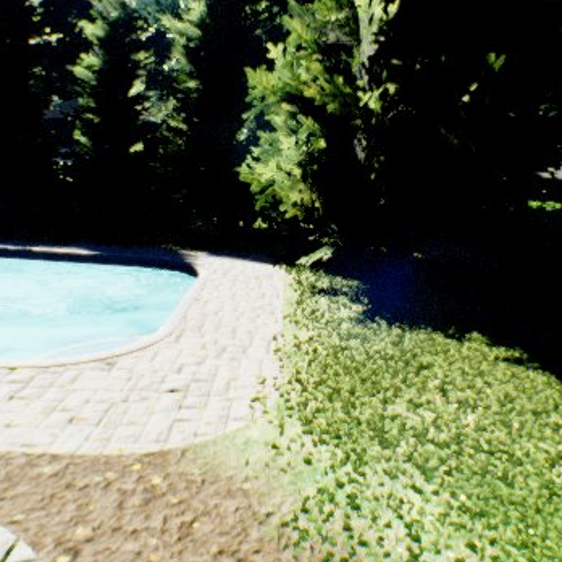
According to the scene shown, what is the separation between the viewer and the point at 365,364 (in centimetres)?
1029

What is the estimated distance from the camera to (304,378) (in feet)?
31.3

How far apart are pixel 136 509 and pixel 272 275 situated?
11948 mm

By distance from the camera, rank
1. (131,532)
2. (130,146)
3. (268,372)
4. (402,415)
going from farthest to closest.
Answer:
(130,146) → (268,372) → (402,415) → (131,532)

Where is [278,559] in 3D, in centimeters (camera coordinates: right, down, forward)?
(0, 265, 548)

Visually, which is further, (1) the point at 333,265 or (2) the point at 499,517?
(1) the point at 333,265

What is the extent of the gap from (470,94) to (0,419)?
12.2m

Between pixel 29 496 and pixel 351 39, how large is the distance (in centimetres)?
1527

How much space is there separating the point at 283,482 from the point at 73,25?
48.7 meters

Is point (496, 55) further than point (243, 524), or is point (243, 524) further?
point (496, 55)

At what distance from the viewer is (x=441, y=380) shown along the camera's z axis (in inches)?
390

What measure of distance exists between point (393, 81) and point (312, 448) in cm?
1136

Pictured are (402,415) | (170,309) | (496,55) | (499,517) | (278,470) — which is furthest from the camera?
(170,309)

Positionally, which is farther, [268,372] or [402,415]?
[268,372]

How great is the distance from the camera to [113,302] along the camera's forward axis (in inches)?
766

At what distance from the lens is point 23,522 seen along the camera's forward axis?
19.1 ft

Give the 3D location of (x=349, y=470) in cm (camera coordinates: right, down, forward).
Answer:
(90, 234, 690)

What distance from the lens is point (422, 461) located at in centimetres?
725

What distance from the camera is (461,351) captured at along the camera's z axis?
11328 millimetres

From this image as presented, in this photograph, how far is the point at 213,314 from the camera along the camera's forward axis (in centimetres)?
1303

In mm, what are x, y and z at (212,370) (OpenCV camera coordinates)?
(-1199, 1538, 9739)

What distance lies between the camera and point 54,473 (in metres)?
6.62

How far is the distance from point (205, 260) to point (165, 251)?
2224 mm
